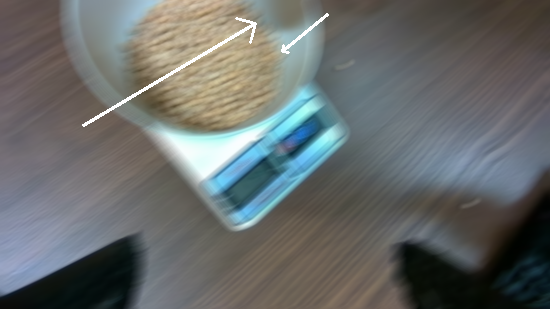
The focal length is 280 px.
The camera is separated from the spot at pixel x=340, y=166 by 31.7 cm.
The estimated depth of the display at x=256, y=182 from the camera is 27.5 cm.
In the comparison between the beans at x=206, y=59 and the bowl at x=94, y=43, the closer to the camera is the bowl.
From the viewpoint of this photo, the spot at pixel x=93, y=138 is 26.1 cm away.
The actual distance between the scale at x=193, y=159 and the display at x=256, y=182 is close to 6.4 cm.
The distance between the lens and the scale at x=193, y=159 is 25.7 cm.
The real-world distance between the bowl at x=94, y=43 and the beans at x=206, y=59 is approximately 8.0 cm.
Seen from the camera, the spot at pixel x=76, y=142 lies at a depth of 25.7 cm.
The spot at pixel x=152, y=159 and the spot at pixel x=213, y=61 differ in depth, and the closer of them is the spot at pixel x=213, y=61.
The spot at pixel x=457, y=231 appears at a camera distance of 34.4 cm.
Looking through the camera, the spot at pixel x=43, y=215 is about 24.4 cm away.
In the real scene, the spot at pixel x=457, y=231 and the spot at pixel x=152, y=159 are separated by 36.5 cm, point to point.
